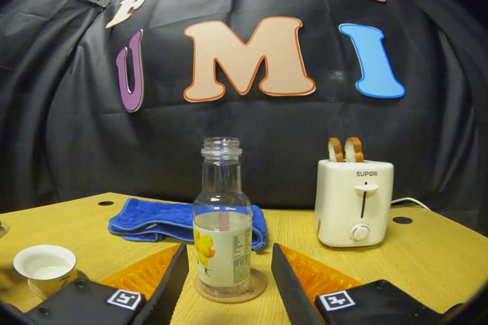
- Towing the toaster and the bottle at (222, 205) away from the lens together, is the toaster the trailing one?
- No.
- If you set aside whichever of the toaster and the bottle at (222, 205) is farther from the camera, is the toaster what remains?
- No.
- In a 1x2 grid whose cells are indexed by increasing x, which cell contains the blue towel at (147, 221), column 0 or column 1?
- Column 0.
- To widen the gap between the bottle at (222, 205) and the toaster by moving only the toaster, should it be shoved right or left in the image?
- Right.
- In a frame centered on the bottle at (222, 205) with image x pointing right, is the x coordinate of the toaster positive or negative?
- Positive.
